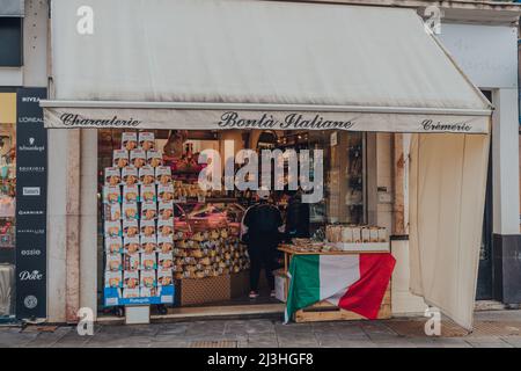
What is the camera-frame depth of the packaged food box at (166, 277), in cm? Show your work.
Edges: (167, 268), (167, 285)
Physical size across the view ≈ 23.6 cm
Apparent size = 285 − 268 = 17 px
Focal length ≈ 600 px
Depth = focal length × physical size ÷ apparent size = 600 × 23.6 ÷ 17 = 832.9 cm
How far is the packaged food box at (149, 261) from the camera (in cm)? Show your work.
Edges: (148, 253), (148, 269)
Physical size across the view ≈ 22.5 cm
Apparent size = 269 − 253 = 16 px
Depth = focal length × physical size ÷ apparent size = 600 × 22.5 ÷ 16 = 843.8 cm
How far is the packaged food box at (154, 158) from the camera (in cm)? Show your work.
Edges: (154, 150), (154, 167)
Physical size across the view ≈ 23.8 cm
Apparent size = 167 − 150 = 17 px
Depth = focal length × physical size ÷ apparent size = 600 × 23.8 ÷ 17 = 840.0 cm
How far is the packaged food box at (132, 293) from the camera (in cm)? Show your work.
Edges: (122, 293), (139, 292)
Physical size across the view ≈ 23.8 cm
Apparent size = √((139 − 122)² + (293 − 292)²) = 17 px
Depth = focal length × physical size ÷ apparent size = 600 × 23.8 ÷ 17 = 840.0 cm
